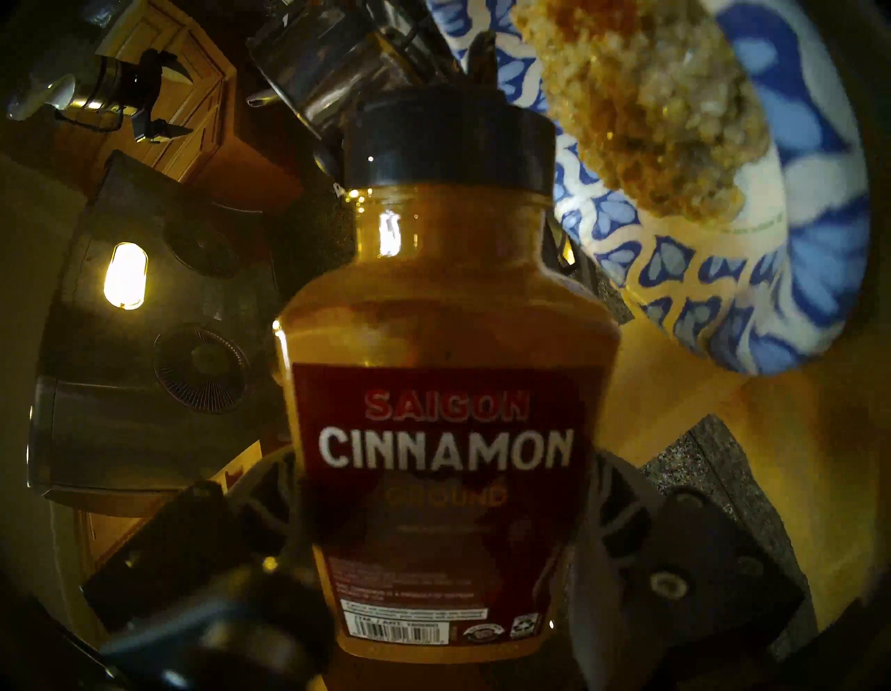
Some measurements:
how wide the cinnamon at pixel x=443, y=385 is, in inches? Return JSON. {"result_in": 3}
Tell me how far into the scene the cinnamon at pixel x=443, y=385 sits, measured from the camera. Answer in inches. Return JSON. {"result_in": 3}
